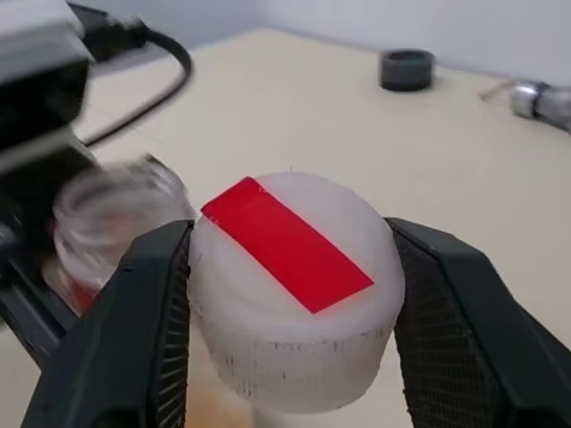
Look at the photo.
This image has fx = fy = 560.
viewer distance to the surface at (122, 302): 69 millimeters
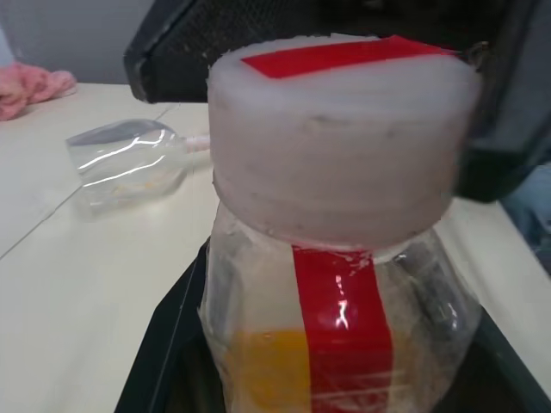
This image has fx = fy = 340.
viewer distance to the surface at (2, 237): 275 millimeters
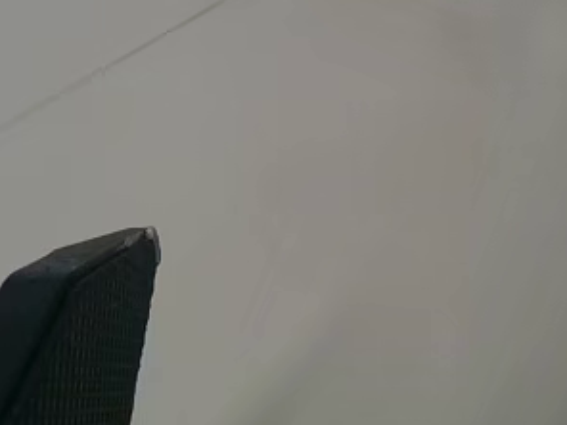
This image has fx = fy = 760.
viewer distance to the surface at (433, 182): 230 millimeters
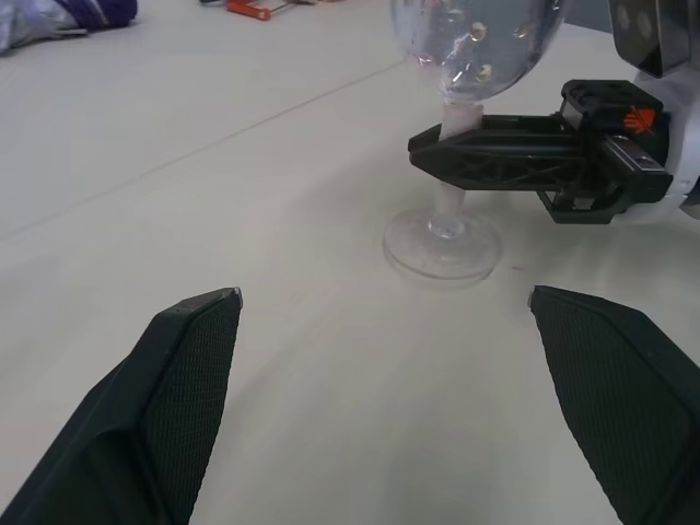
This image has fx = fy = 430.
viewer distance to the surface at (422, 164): 196 millimeters
